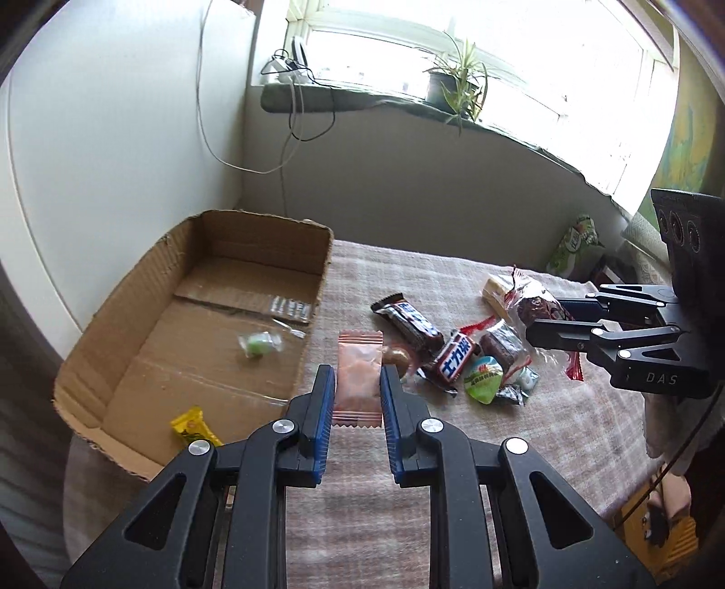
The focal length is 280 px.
1. Check if the pink snack packet at column 359, row 376 is closer to camera than the checked cloth at column 499, row 431.
yes
2. Camera distance of the green candy at column 258, row 345? Tell me briefly.
I'd say 22 cm.
3. Is it the plant at column 458, row 86 or the surface at column 389, row 379 that's closer to the camera? Tell me briefly.
The surface at column 389, row 379 is closer to the camera.
4. Please determine how far apart the surface at column 420, row 122 and the green-lidded jelly cup at column 484, row 378 are. Tell me briefly.
Straight line: 64 cm.
5. Of the two, the yellow packet at column 195, row 428 and the surface at column 430, row 286, which one is farther back? Tell me briefly.
The surface at column 430, row 286 is farther.
6. Tell me the distance from the viewpoint to the surface at column 420, row 122. Tell me briefly.
Approximately 59 cm.
7. Depth reading at the green-lidded jelly cup at column 484, row 378? Tell me briefly.
Roughly 23 cm.
8. camera to the surface at column 227, row 425 longer than camera to the brownie at column 503, row 345?
no
